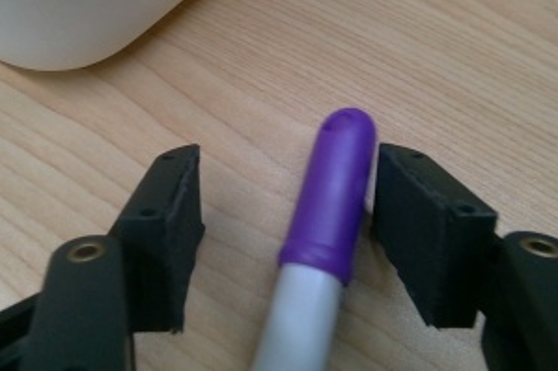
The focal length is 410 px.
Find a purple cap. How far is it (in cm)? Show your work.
Location: (331, 206)
Opposite edges: (304, 181), (363, 199)
Size in pixels = √((363 - 304)² + (199 - 181)²) = 62 px
Real size ≈ 1.3 cm
Distance = focal length × real size / size in pixels = 410 × 1.3 / 62 = 8.6 cm
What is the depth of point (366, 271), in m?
0.103
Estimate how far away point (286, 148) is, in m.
0.121
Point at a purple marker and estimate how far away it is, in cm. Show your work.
Location: (318, 252)
Opposite edges: (288, 235), (354, 251)
Size in pixels = √((354 - 288)² + (251 - 235)²) = 68 px
Real size ≈ 1.4 cm
Distance = focal length × real size / size in pixels = 410 × 1.4 / 68 = 8.4 cm
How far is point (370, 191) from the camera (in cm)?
10.0
